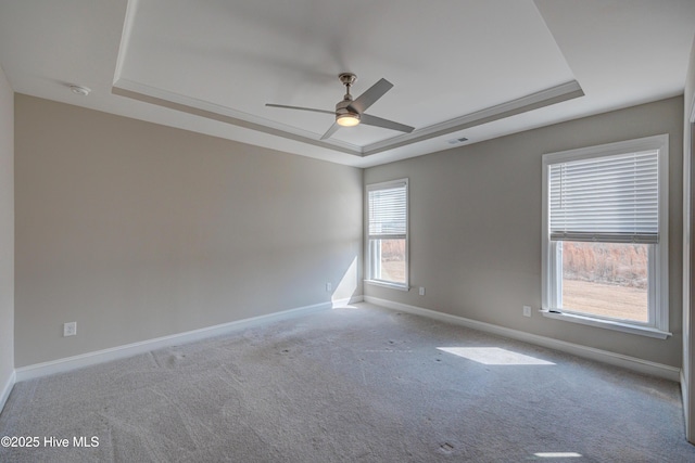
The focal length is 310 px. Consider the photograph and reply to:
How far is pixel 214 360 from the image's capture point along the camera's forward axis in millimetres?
3146

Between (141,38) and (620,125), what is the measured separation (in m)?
4.23

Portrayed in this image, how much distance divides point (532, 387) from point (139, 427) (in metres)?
3.01

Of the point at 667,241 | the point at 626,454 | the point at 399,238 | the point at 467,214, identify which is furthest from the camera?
the point at 399,238

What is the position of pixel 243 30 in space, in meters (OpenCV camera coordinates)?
(-0.72, -1.39, 2.14)

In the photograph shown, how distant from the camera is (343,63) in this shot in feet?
8.32

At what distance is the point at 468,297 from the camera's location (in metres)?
4.29

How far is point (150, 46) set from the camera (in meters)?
2.29

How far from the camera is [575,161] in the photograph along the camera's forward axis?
330 cm

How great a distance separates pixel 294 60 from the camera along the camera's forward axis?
8.17 ft

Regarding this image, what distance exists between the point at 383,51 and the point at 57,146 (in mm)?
3100

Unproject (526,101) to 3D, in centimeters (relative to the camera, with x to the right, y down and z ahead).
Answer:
(181, -132, 312)

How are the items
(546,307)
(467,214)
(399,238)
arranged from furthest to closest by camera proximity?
(399,238), (467,214), (546,307)

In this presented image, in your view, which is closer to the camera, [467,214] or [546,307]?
[546,307]

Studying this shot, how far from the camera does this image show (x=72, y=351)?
2.96 metres

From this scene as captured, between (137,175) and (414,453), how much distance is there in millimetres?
3625

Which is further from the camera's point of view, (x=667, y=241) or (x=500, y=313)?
(x=500, y=313)

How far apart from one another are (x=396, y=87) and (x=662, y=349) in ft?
11.2

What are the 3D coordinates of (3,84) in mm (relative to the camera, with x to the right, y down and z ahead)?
(-2630, -1130, 2361)

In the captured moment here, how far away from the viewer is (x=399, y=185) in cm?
522

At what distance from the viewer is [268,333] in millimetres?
3975

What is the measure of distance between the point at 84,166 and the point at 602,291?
5348mm

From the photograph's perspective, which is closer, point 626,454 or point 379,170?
point 626,454
